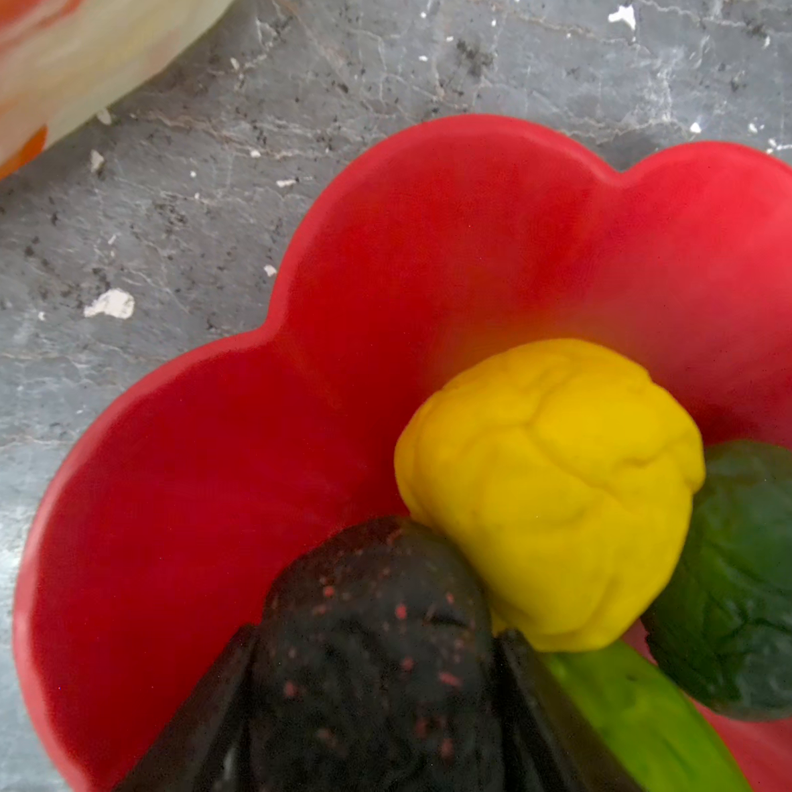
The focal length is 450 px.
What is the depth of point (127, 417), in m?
0.084
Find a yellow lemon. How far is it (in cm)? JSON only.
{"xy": [547, 461], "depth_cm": 9.3}
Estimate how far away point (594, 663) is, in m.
0.113
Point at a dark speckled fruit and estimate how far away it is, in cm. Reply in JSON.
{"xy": [372, 712], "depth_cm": 6.8}
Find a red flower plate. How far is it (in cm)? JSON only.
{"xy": [480, 240], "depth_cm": 11.2}
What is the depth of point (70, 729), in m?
0.083
